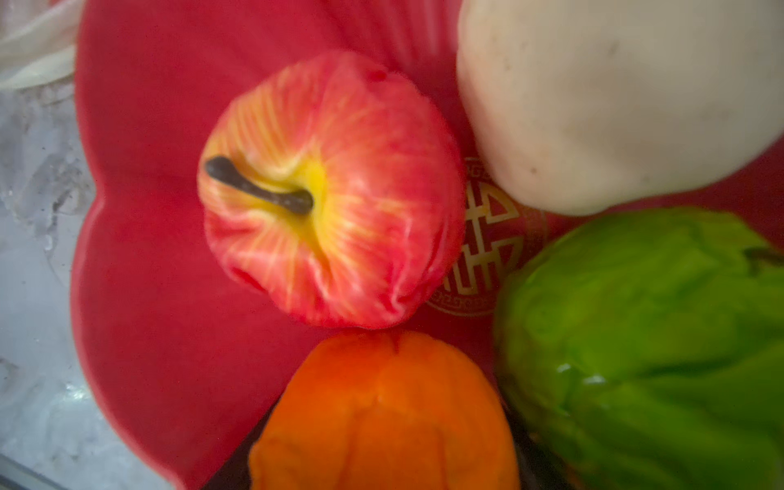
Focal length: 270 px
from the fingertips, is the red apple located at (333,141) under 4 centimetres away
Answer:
no
